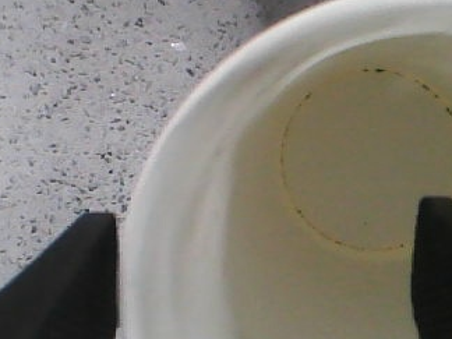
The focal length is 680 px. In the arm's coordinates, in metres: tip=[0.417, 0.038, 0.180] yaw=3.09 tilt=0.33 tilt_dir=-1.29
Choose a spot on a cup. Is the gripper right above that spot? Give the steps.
Cup: at (268, 232)
Where the gripper would land: (292, 145)
Error right in the picture ≈ -0.006 m
Error up in the picture ≈ -0.020 m
Picture right, in the arm's axes = (cos(yaw), sin(yaw)) = (cos(3.09), sin(3.09)) = (-0.999, 0.052)
Picture up, in the arm's axes = (-sin(yaw), cos(yaw)) = (-0.052, -0.999)
Move = error right · picture right + error up · picture up = -0.006 · (-0.999, 0.052) + (-0.020) · (-0.052, -0.999) = (0.007, 0.020) m
Goal = tip + move = (0.417, 0.038) + (0.007, 0.020) = (0.424, 0.058) m
Length of the move = √(0.007² + 0.020²) = 0.021 m
Lined up (within 0.02 m)? 0.021 ≥ 0.02, so no
